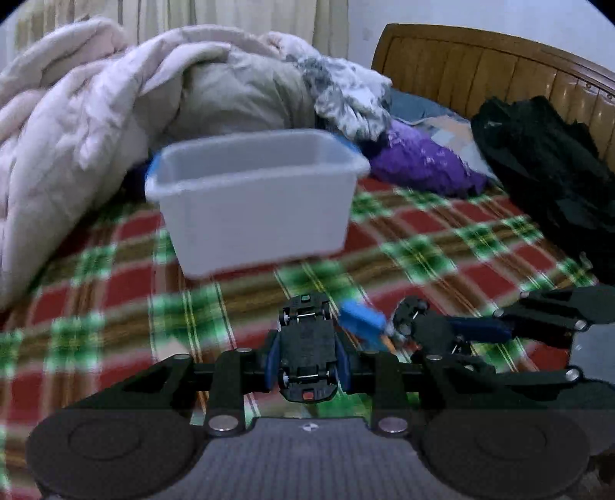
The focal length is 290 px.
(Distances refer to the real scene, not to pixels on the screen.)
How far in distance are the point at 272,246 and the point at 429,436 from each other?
336 mm

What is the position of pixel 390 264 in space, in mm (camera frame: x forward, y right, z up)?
(386, 116, 12)

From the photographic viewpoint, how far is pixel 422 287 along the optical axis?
1.160ft

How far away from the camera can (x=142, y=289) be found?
34.1cm

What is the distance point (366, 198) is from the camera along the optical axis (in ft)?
1.742

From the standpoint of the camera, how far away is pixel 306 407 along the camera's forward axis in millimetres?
238

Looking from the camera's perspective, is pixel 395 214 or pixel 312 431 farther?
pixel 395 214

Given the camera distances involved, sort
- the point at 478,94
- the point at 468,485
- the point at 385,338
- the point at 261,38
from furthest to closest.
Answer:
the point at 478,94, the point at 261,38, the point at 385,338, the point at 468,485

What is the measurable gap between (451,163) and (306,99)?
37.8 centimetres

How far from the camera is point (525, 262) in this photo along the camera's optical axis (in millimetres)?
398

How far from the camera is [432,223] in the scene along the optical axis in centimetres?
47.3

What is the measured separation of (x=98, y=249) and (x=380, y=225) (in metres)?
0.497

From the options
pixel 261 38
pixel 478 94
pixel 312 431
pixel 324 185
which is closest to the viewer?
pixel 312 431

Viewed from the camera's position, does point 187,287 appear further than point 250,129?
No

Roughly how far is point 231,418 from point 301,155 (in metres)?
0.454

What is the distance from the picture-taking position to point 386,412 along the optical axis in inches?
2.51

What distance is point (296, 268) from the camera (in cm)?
37.9

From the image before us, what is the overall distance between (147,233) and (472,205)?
64.8 cm

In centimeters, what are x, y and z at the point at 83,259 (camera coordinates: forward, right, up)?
(38.8, -38.8, 2.4)

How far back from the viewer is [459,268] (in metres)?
0.384

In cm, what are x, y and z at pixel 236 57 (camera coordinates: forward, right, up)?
(50.7, -16.2, 49.6)

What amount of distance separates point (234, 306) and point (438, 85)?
4.509 ft

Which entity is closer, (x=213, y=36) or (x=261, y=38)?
(x=213, y=36)
